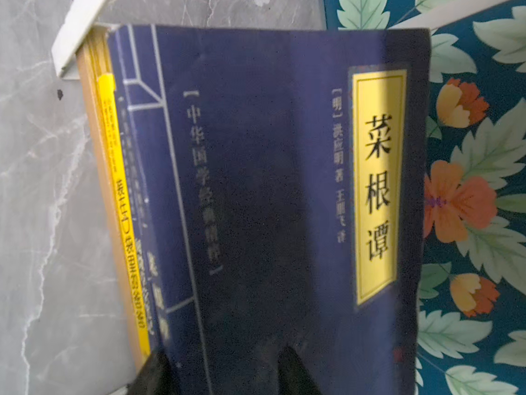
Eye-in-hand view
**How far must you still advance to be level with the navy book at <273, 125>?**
0.035m or so.

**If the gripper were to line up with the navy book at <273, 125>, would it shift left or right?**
Right, I think.

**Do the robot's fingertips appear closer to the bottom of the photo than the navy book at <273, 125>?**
Yes.

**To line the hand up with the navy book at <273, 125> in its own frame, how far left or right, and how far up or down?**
The gripper should go 0.018m right and 0.058m up.

